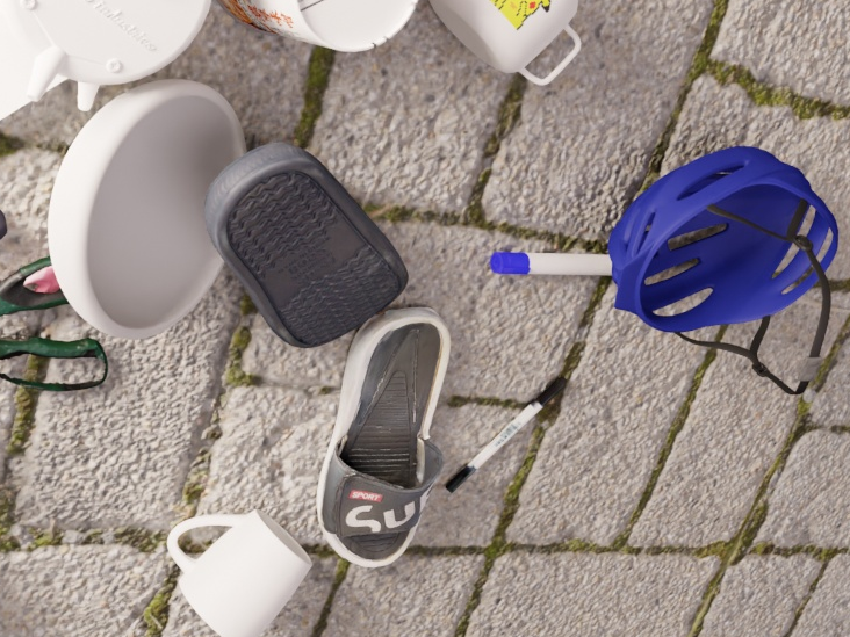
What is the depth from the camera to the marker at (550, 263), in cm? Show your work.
Edge pixels: (489, 264), (612, 265)
True size across the view ≈ 10.8 cm
Size in pixels = √((612 - 489)² + (265 - 264)²) = 123 px
Focal length ≈ 1070 px
Distance from the camera = focal length × true size / size in pixels = 1070 × 10.8 / 123 = 94.0 cm
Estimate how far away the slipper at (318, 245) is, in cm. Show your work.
Edge pixels: (236, 159), (357, 328)
True size across the view ≈ 15.2 cm
Size in pixels = √((357 - 236)² + (328 - 159)²) = 208 px
Distance from the camera = focal length × true size / size in pixels = 1070 × 15.2 / 208 = 78.2 cm
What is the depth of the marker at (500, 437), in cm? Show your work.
Edge pixels: (447, 490), (565, 377)
True size across the view ≈ 15.2 cm
Size in pixels = √((565 - 447)² + (490 - 377)²) = 163 px
Distance from the camera = focal length × true size / size in pixels = 1070 × 15.2 / 163 = 99.8 cm
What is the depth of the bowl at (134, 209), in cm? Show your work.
Edge pixels: (147, 83), (145, 338)
True size across the view ≈ 17.2 cm
Size in pixels = √((147 - 145)² + (338 - 83)²) = 255 px
Distance from the camera = focal length × true size / size in pixels = 1070 × 17.2 / 255 = 72.2 cm
